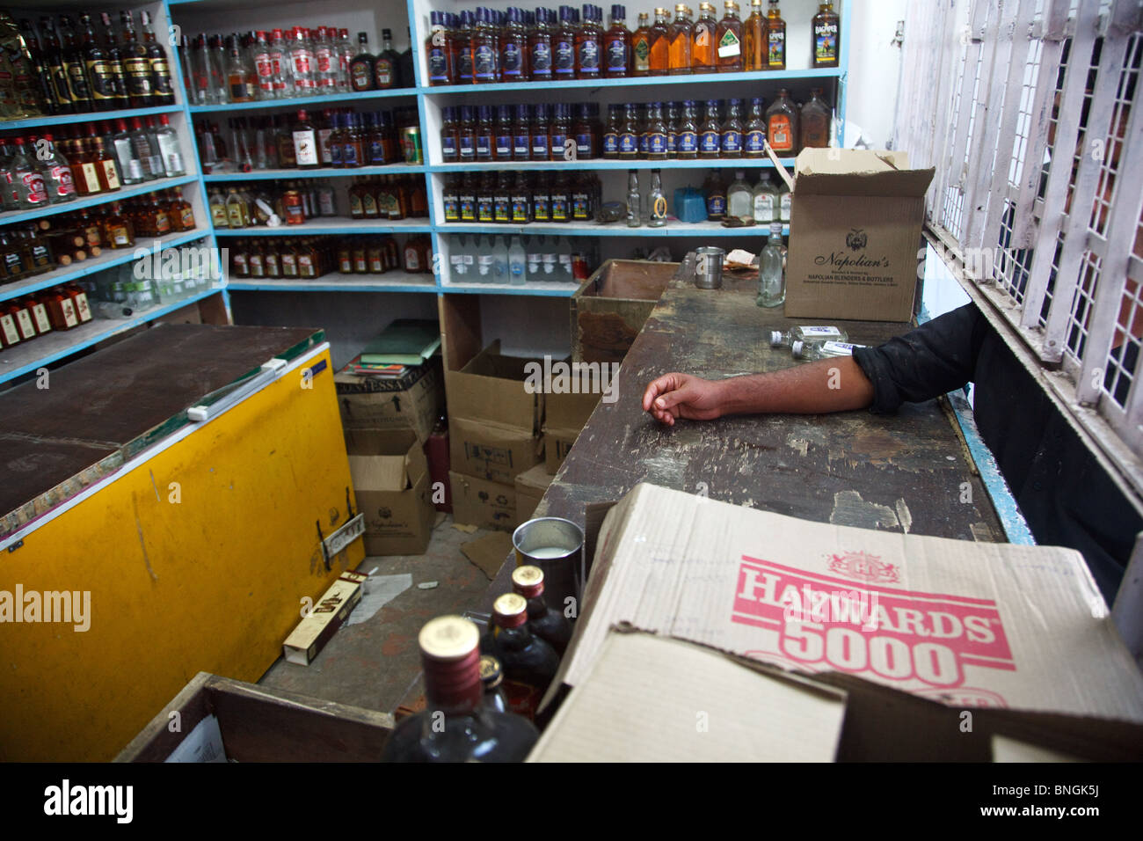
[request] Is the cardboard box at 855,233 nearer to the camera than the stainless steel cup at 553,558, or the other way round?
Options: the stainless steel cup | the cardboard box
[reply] the stainless steel cup
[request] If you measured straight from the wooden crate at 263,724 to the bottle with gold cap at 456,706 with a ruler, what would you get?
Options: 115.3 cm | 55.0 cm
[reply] 55.0 cm
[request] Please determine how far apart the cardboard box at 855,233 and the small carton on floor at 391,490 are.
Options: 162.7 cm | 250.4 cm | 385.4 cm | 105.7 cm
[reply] 162.7 cm
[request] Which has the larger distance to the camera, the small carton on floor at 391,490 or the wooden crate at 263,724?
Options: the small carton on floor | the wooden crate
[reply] the small carton on floor
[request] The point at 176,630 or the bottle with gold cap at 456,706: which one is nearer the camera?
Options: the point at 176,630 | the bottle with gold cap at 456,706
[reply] the bottle with gold cap at 456,706
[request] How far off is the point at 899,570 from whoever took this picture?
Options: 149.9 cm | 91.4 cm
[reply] 91.4 cm
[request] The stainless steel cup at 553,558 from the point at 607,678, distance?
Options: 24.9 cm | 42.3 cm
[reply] 24.9 cm
